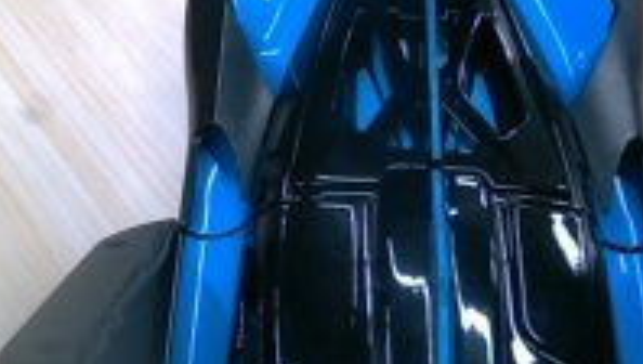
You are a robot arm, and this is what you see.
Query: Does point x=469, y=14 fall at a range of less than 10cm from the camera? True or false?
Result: true
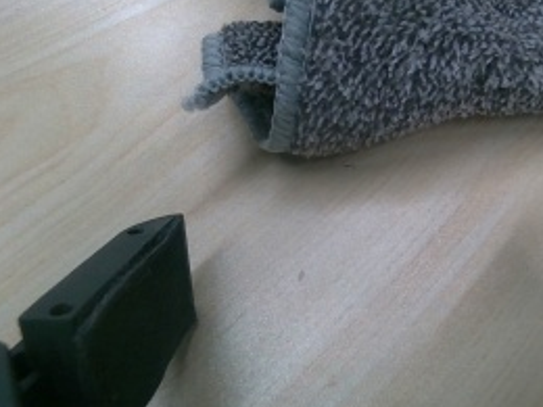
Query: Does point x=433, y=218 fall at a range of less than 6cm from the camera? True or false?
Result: false
